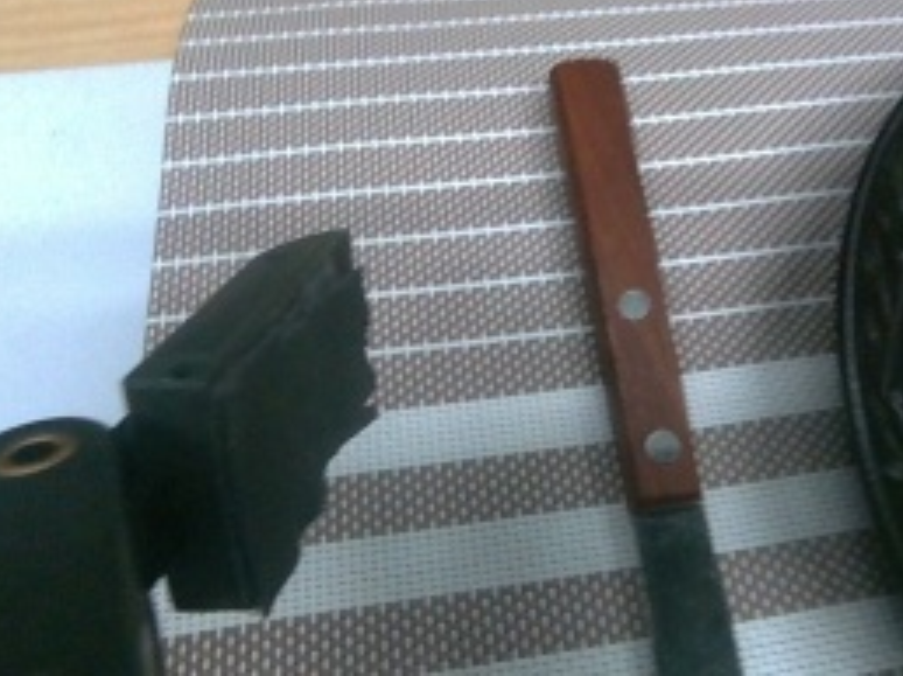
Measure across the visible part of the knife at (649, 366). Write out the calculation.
Real span: about 1.4 cm
Edge pixels: (606, 376), (678, 361)
Span in the image = sqrt((678 - 606)^2 + (376 - 361)^2) = 74 px
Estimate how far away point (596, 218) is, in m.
0.156
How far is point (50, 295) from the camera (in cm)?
15.5
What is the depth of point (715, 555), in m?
0.129
